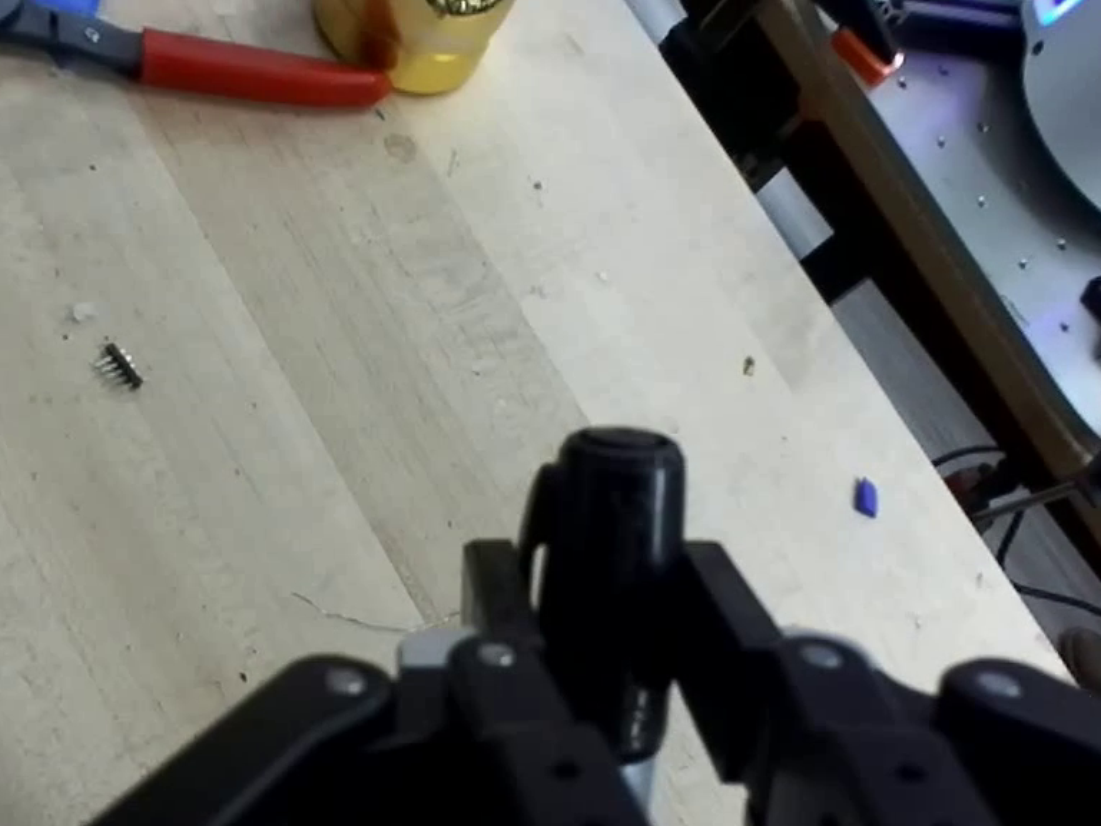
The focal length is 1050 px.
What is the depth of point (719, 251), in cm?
41.4
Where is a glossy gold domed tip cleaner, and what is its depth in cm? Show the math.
Pixel: (411, 32)
Endpoints: (327, 40), (488, 40)
Apparent size = 488 − 327 = 161 px
Actual size ≈ 5.7 cm
Depth = focal length × actual size / apparent size = 1050 × 5.7 / 161 = 37.2 cm
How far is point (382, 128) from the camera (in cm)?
37.5
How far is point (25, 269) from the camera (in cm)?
30.8
